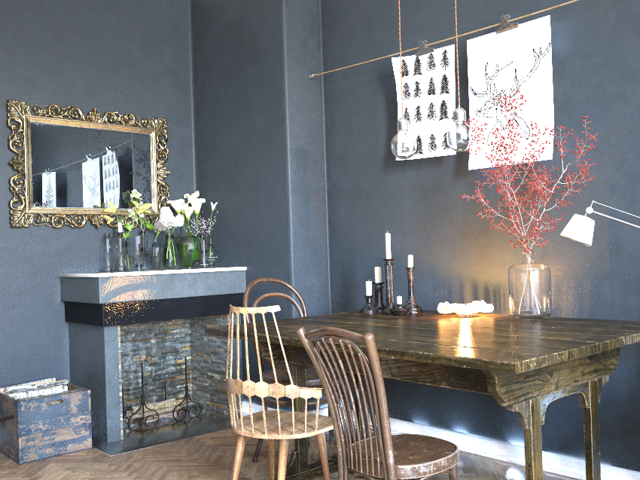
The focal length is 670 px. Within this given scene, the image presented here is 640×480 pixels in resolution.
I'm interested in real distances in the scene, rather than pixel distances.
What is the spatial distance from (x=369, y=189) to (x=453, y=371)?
1.88 metres

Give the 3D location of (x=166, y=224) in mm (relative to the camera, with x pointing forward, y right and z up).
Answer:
(4340, -992, 102)

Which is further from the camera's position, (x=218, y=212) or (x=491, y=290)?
(x=218, y=212)

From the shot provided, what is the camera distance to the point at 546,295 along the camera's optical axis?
9.17 feet

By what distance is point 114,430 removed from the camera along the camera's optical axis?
3858 mm

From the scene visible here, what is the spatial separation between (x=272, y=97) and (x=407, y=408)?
80.5 inches

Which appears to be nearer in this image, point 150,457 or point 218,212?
point 150,457

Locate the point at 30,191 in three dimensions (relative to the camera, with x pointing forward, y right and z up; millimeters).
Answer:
(4122, -1760, 298)

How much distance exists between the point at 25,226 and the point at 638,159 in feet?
11.2

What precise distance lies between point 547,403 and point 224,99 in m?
3.17

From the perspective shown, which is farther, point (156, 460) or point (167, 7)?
point (167, 7)

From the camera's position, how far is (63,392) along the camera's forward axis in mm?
3712

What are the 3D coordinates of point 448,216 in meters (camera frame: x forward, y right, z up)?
(3.51, 0.68, 0.12)

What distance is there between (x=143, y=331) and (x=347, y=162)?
1803mm

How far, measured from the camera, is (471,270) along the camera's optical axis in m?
3.40

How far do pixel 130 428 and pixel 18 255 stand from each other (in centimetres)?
124

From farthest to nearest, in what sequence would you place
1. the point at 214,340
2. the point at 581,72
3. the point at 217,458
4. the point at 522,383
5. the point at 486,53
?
the point at 214,340 → the point at 217,458 → the point at 486,53 → the point at 581,72 → the point at 522,383

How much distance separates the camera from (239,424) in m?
2.63

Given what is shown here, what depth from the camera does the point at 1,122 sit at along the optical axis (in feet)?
13.3

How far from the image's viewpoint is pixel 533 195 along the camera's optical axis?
3.12m

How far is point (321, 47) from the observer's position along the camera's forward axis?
427 cm

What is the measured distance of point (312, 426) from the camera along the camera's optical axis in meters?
2.56

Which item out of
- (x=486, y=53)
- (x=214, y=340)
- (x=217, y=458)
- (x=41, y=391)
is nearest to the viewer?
(x=486, y=53)
